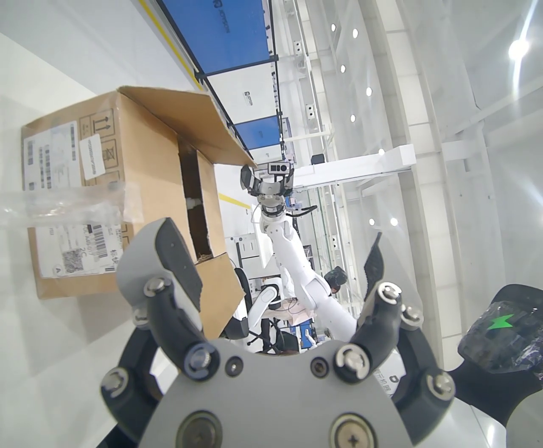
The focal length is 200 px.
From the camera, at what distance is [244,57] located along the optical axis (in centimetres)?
249.4

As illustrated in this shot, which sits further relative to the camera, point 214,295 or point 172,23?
point 172,23

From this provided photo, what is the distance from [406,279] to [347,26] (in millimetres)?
7789

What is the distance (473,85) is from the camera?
11.124 ft

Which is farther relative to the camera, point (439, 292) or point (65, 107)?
point (439, 292)

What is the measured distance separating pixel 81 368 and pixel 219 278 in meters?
0.249

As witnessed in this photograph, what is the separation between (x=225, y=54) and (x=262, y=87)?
2.633 ft

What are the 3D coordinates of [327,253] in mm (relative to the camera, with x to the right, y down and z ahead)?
(1743, 1042, 7122)

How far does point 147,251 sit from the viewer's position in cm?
8.3

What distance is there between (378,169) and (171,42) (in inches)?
192.07

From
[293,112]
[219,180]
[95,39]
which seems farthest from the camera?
[293,112]

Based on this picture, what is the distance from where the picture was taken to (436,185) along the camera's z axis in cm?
451.2

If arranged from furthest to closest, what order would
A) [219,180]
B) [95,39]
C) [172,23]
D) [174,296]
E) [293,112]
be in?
[293,112], [219,180], [172,23], [95,39], [174,296]

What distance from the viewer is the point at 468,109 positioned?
11.915 ft

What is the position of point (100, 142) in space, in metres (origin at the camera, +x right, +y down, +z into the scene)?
(-0.208, -0.096, 0.226)

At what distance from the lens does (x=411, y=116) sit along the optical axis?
14.723ft

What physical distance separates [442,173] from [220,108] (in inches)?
195.20

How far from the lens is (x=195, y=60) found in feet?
8.024

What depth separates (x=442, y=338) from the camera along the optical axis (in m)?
4.560

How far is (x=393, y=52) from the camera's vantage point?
4446mm

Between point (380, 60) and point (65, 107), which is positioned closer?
point (65, 107)

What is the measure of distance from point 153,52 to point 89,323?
2.341 metres

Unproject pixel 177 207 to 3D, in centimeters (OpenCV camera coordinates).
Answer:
(-15.9, -2.6, 31.6)
